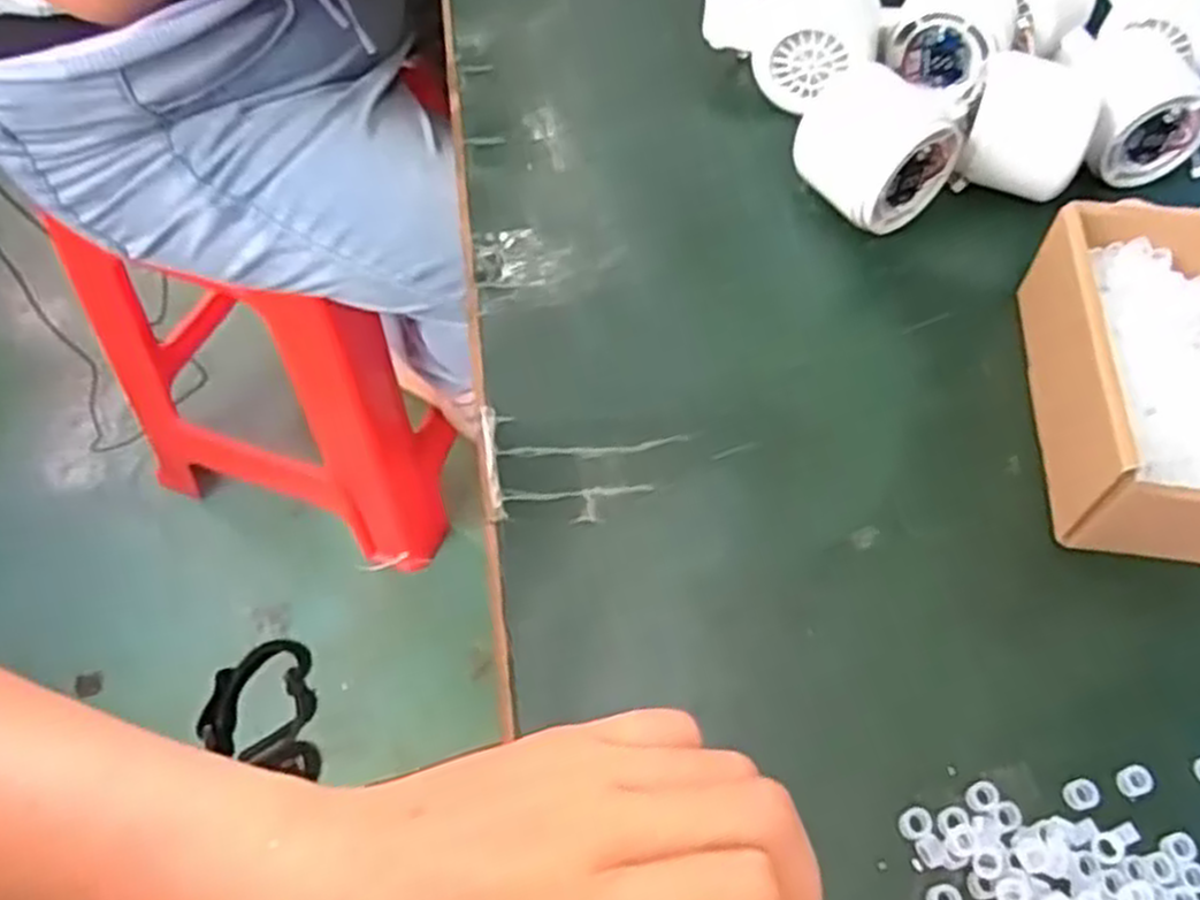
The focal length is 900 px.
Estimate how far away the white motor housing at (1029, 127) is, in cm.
42.3
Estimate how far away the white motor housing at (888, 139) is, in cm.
40.4
